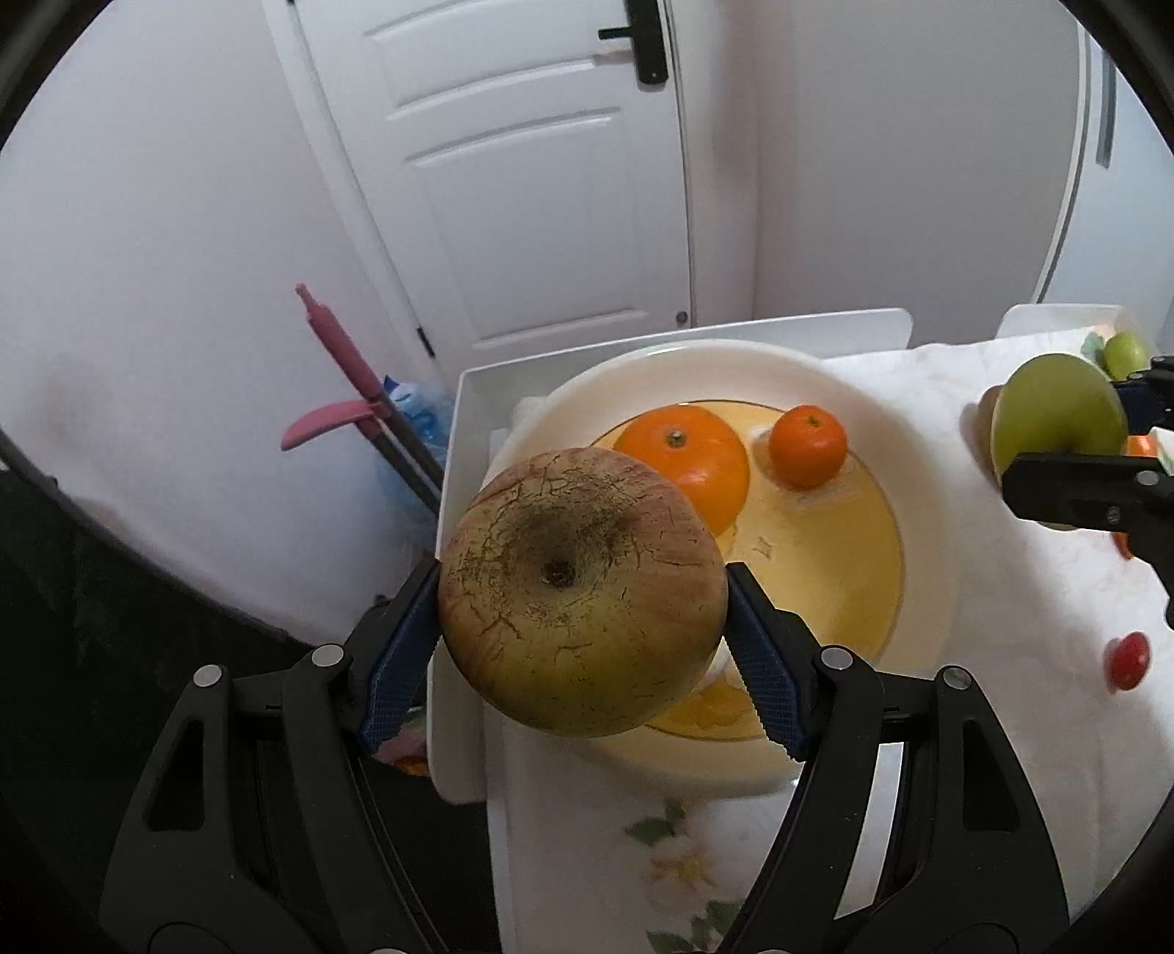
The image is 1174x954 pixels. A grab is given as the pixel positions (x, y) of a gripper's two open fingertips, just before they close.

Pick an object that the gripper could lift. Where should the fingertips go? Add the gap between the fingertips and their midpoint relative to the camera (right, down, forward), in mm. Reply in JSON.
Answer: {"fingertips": [[748, 432], [857, 487]], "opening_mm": 57, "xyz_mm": [98, 4, 186]}

